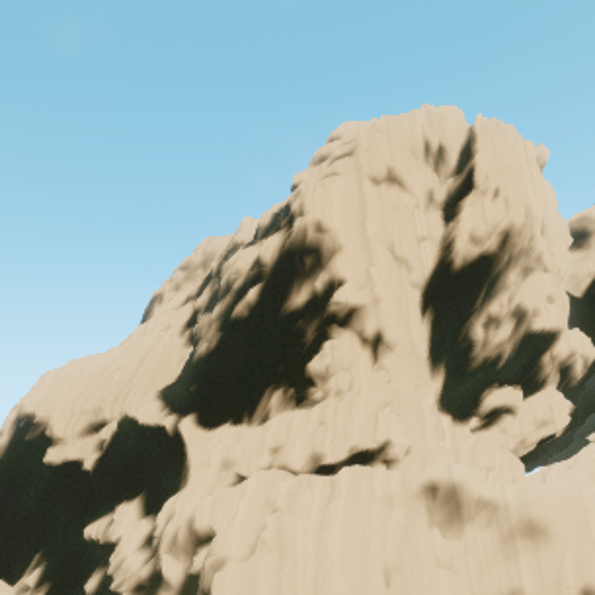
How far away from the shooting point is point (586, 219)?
168 feet

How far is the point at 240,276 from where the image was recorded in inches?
1354

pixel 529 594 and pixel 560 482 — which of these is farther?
pixel 560 482

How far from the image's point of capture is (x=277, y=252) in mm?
32511

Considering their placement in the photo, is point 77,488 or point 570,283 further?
point 570,283

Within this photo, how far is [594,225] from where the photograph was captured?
50496 mm

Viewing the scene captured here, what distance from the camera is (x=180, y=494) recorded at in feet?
96.6

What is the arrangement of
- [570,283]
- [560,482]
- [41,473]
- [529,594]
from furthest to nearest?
[570,283], [41,473], [560,482], [529,594]

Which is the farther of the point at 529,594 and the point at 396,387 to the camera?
the point at 396,387

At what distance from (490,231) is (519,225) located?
78.9 inches

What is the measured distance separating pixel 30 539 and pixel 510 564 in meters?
32.7

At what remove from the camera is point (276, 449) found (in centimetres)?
2863

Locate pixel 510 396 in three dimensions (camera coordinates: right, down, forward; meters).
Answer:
(13.05, 6.12, 37.68)

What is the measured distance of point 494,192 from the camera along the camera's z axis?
34.1 metres

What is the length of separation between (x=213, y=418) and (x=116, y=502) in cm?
837

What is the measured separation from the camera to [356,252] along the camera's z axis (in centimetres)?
3108

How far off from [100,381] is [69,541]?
424 inches

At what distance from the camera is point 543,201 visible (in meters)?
36.9

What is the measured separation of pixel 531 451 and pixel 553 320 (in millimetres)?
8427

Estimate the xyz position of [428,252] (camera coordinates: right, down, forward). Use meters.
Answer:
(7.10, -2.39, 33.49)

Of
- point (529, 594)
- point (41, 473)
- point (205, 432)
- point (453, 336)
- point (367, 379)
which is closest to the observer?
point (529, 594)

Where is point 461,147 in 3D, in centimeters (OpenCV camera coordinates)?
(979, -889, 3686)

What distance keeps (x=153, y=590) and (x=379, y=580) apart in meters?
10.1
